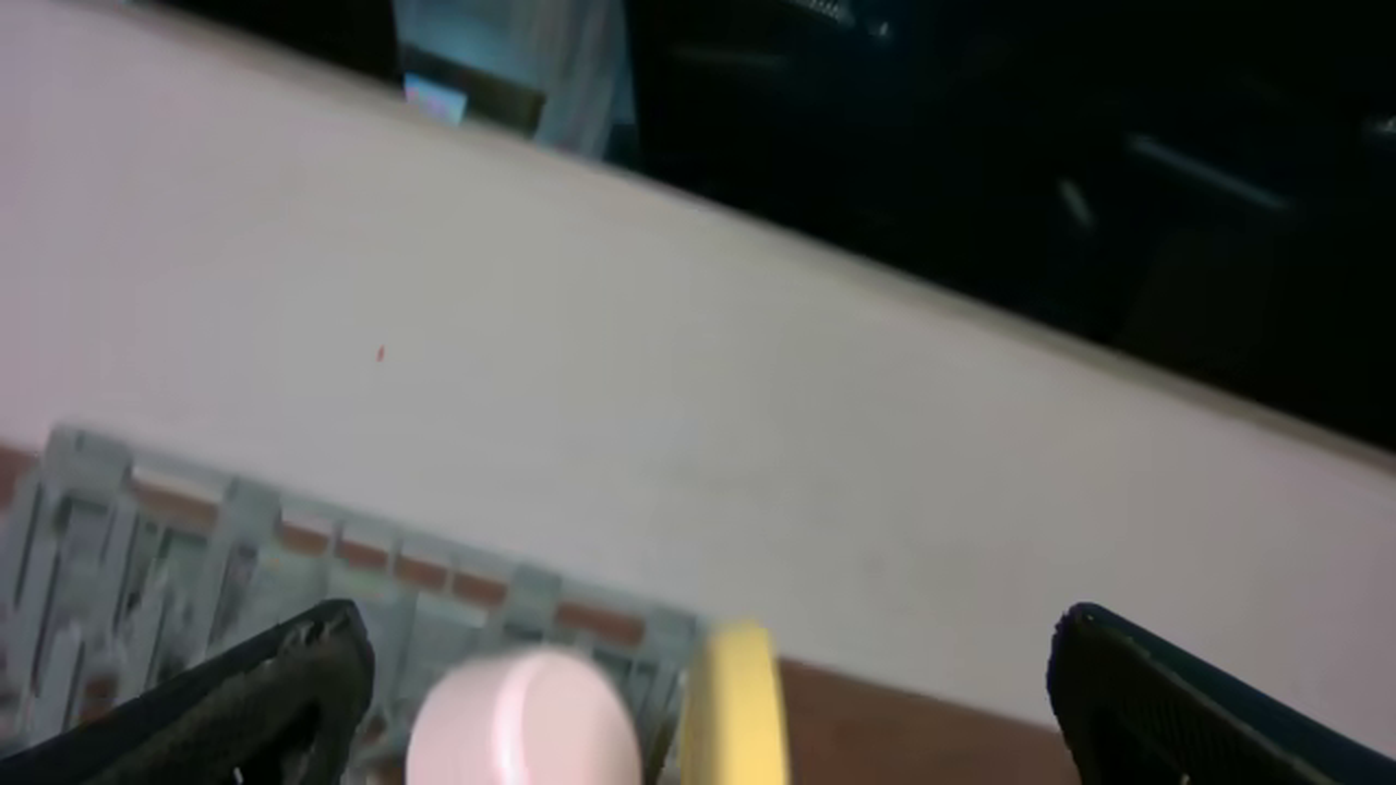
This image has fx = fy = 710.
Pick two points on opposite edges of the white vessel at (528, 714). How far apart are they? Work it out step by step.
Physical span ≈ 10.3 cm
Endpoints: (417, 714), (629, 714)
Span in pixels = 629 - 417 = 212 px
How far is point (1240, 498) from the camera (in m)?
0.717
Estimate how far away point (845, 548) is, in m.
0.680
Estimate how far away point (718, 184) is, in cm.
60.8
